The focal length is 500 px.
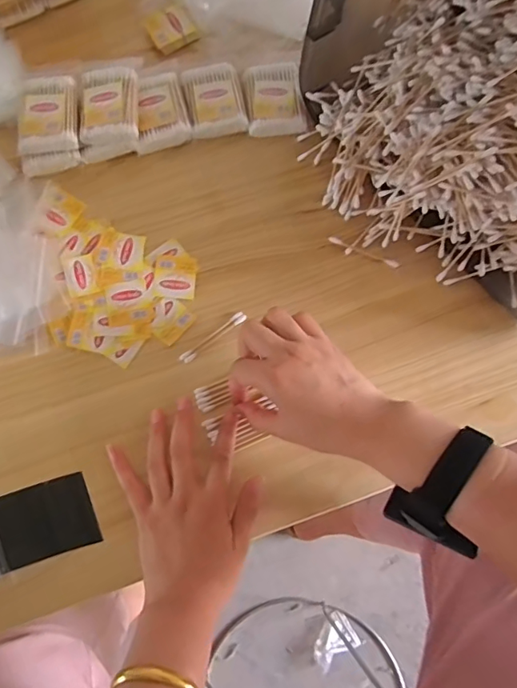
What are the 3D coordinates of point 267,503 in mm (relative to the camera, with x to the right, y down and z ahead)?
(7, 141, 434)

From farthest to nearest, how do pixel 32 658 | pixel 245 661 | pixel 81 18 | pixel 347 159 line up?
pixel 245 661
pixel 81 18
pixel 347 159
pixel 32 658

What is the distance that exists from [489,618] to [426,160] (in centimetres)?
38.8

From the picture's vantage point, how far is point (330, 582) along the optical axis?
2.937ft

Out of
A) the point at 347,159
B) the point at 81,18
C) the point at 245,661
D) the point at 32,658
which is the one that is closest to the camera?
the point at 32,658

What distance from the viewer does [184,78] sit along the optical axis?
524mm

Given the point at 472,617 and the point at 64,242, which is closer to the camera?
the point at 472,617

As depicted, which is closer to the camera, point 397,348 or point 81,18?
point 397,348

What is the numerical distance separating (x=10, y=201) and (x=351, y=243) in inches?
13.13

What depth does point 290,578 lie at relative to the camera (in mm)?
890

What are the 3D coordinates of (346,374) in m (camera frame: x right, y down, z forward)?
(0.067, 0.024, 0.393)

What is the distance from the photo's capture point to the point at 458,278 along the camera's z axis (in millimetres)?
489

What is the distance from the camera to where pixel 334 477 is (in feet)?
1.435

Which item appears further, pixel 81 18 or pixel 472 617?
pixel 81 18

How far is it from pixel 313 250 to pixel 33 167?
289 millimetres

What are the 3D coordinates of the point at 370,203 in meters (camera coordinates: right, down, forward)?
(0.108, -0.135, 0.502)

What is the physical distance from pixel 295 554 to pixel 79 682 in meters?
0.543

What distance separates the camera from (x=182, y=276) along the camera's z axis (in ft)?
1.573

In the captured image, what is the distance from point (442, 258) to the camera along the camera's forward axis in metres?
0.489

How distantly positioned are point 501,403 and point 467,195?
0.619ft

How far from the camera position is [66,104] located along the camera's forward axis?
48.2 centimetres

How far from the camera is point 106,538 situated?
0.416 metres

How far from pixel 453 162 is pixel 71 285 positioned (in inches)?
13.92
